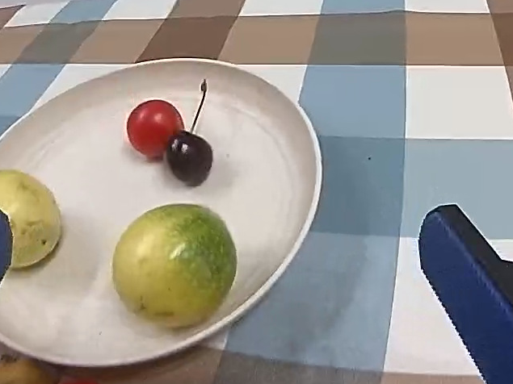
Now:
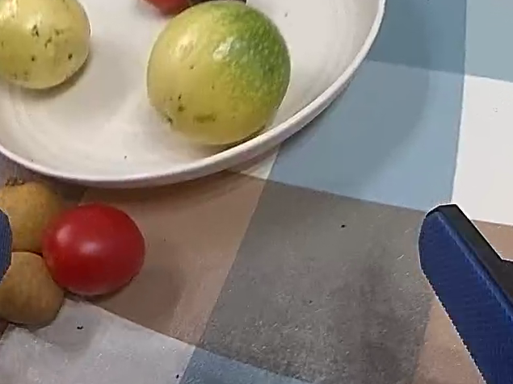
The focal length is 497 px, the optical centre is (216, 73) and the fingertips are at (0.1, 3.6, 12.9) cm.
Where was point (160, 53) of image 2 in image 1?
[121, 257]
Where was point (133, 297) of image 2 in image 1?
out of view
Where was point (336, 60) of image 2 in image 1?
[281, 237]
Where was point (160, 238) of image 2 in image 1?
out of view
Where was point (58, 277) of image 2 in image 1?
out of view
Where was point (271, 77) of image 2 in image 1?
[218, 276]
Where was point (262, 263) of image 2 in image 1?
out of view
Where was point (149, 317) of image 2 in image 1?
out of view
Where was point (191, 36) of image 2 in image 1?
[146, 247]
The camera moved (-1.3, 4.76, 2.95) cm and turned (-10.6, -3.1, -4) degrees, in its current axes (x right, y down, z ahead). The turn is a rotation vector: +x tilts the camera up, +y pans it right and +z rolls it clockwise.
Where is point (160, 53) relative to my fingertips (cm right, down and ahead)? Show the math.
Match in image 1: (121, 257)
Lens distortion: too large to triangulate
Estimated depth ≈ 19.0 cm
Right of the camera = (x − centre x) × depth / focal length = (160 − 216) × 19.0 / 497 = -2.1 cm
Down from the camera = (y − centre y) × depth / focal length = (53 − 73) × 19.0 / 497 = -0.8 cm
From the fingertips = (right, down, depth) − fingertips = (-2.1, -0.8, 19.0) − (0.1, 3.6, 12.9) = (-2.2, -4.4, 6.1) cm
Between the fingers? no
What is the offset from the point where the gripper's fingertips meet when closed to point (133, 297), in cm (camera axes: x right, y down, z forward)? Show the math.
Match in image 1: out of view, so can't triangulate
Estimated depth ≈ 17.4 cm
Right of the camera ≈ -3.2 cm
Down from the camera ≈ 8.6 cm
From the fingertips = (right, down, depth) − fingertips = (-3.2, 8.6, 17.4) − (0.1, 3.6, 12.9) = (-3.3, 5.0, 4.5) cm
Between the fingers? no
